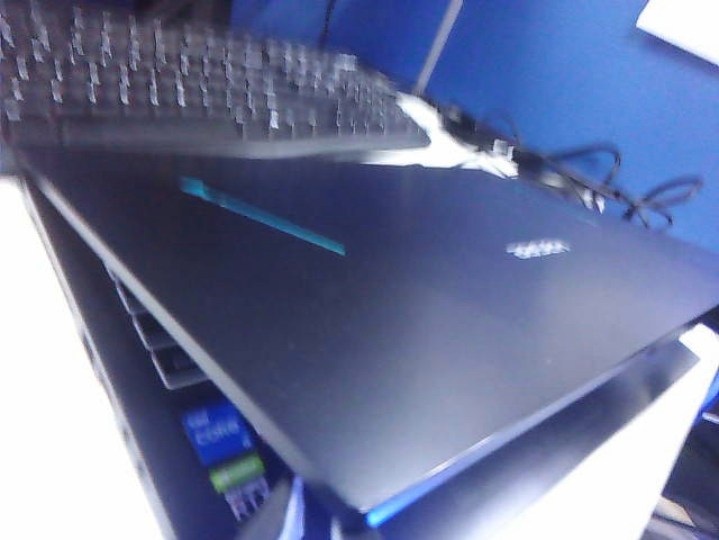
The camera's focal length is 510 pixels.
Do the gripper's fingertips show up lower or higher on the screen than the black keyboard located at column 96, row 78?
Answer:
The gripper's fingertips are lower in the picture.
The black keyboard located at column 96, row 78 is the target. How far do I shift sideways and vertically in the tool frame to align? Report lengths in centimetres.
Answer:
The gripper should go 15.8cm left and 3.1cm up.
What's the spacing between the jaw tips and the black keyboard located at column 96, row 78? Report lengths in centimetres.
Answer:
30.6cm in a straight line.
